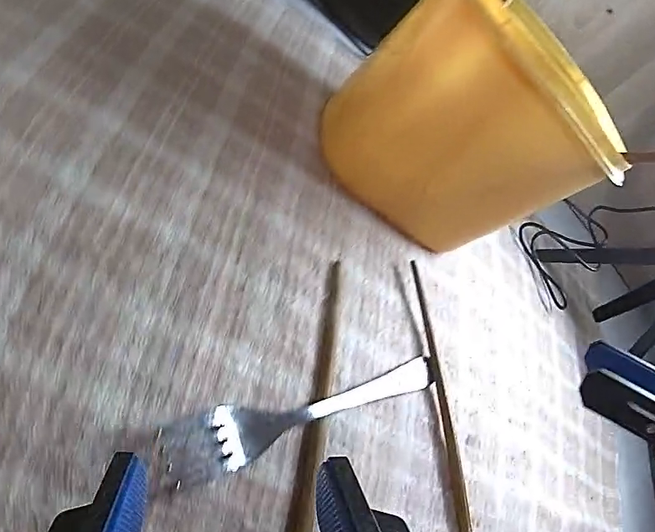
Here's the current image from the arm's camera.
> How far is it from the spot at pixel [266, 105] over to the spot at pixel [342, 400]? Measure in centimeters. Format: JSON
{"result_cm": 17.2}
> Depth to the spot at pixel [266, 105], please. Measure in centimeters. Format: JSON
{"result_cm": 29.2}
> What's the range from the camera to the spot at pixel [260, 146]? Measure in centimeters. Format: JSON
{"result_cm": 27.1}
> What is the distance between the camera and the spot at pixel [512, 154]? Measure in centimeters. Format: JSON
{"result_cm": 25.4}
